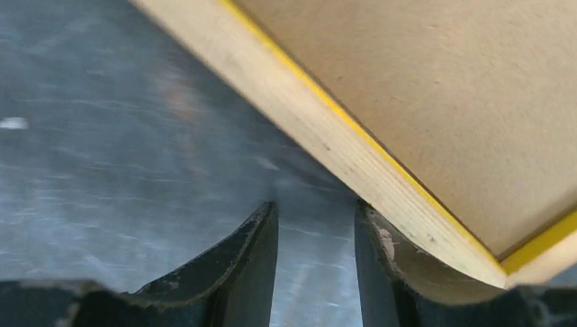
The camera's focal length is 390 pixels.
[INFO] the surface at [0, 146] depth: 14.0 cm.
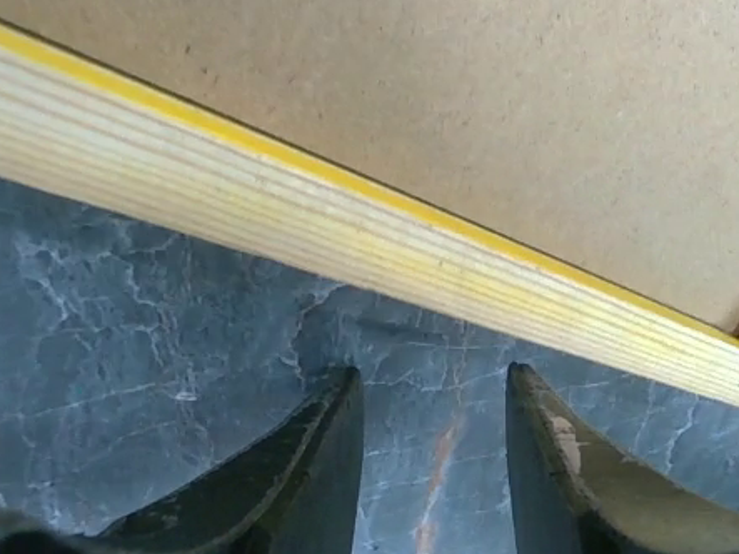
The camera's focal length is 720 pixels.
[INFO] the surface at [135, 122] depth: 9.2 cm.
